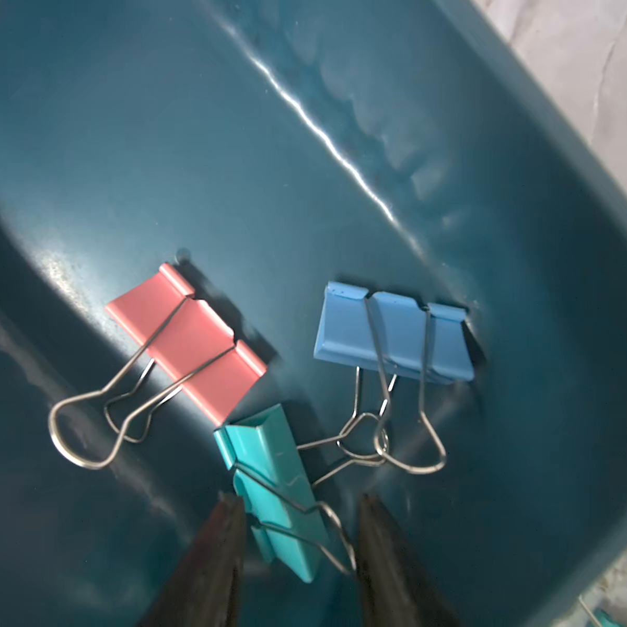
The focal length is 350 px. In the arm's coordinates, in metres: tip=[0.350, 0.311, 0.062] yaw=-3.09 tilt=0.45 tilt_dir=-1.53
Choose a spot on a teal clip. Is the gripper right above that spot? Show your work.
Teal clip: pixel (268, 488)
Spot straight below the gripper: (302, 461)
Gap right in the picture ≈ -0.011 m
Gap up in the picture ≈ -0.006 m
Picture right, in the arm's axes = (cos(yaw), sin(yaw)) = (cos(-3.09), sin(-3.09)) = (-0.999, -0.052)
Picture up, in the arm's axes = (-sin(yaw), cos(yaw)) = (0.052, -0.999)
Move = gap right × picture right + gap up × picture up = -0.011 × (-0.999, -0.052) + (-0.006) × (0.052, -0.999) = (0.011, 0.007) m
Goal = tip + move = (0.350, 0.311) + (0.011, 0.007) = (0.361, 0.318) m
Length of the move = √(0.011² + 0.007²) = 0.013 m
Lined up (within 0.02 m)? 0.013 < 0.02, so yes
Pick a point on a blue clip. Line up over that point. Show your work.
Blue clip: pixel (393, 336)
Spot straight below the gripper: (302, 461)
Gap right in the picture ≈ 0.030 m
Gap up in the picture ≈ 0.042 m
Picture right, in the arm's axes = (cos(yaw), sin(yaw)) = (cos(-3.09), sin(-3.09)) = (-0.999, -0.052)
Picture up, in the arm's axes = (-sin(yaw), cos(yaw)) = (0.052, -0.999)
Move = gap right × picture right + gap up × picture up = 0.030 × (-0.999, -0.052) + 0.042 × (0.052, -0.999) = (-0.028, -0.044) m
Goal = tip + move = (0.350, 0.311) + (-0.028, -0.044) = (0.322, 0.267) m
Length of the move = √((-0.028)² + (-0.044)²) = 0.052 m
Lined up to begin with (within 0.02 m)? 0.052 ≥ 0.02, so no
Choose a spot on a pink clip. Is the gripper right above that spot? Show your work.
Pink clip: pixel (186, 341)
Spot straight below the gripper: (302, 461)
Gap right in the picture ≈ -0.040 m
Gap up in the picture ≈ 0.040 m
Picture right, in the arm's axes = (cos(yaw), sin(yaw)) = (cos(-3.09), sin(-3.09)) = (-0.999, -0.052)
Picture up, in the arm's axes = (-sin(yaw), cos(yaw)) = (0.052, -0.999)
Move = gap right × picture right + gap up × picture up = -0.040 × (-0.999, -0.052) + 0.040 × (0.052, -0.999) = (0.042, -0.038) m
Goal = tip + move = (0.350, 0.311) + (0.042, -0.038) = (0.392, 0.273) m
Length of the move = √(0.042² + (-0.038)²) = 0.057 m
Lined up (within 0.02 m)? 0.057 ≥ 0.02, so no
